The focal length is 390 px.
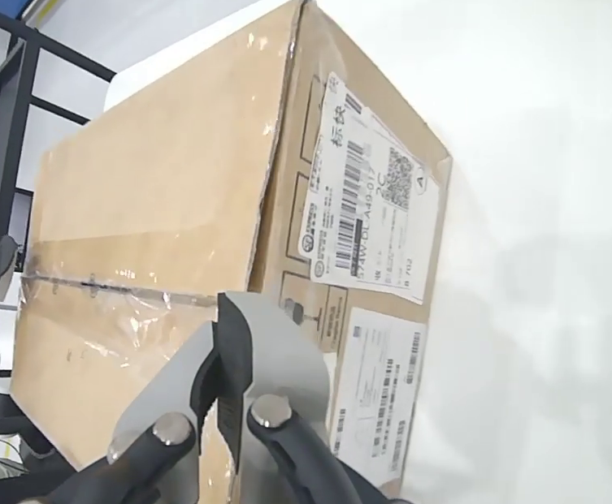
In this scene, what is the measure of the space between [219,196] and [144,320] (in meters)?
0.076

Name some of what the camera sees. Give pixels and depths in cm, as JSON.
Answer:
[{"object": "box", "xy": [154, 213], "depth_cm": 19.9}]

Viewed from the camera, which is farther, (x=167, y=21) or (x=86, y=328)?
(x=167, y=21)

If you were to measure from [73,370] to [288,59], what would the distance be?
0.230m

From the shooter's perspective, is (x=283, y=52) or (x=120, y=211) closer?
(x=283, y=52)

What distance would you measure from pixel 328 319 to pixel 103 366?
0.444 ft

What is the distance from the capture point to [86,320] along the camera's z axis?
0.793ft

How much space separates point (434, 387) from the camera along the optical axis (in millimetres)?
259

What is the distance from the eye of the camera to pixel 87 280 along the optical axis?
247 millimetres

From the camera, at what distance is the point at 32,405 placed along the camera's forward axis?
277 mm

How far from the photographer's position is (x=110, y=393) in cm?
19.7

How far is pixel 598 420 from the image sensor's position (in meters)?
0.210

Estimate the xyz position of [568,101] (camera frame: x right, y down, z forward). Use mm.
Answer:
(146, -83, 249)

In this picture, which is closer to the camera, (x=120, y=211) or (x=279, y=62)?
(x=279, y=62)

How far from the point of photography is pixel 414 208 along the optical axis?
24.6 centimetres

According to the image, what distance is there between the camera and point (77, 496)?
0.059 metres

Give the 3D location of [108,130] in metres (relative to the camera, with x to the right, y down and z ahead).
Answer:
(-0.136, -0.084, 0.261)

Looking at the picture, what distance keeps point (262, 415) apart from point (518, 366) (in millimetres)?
207
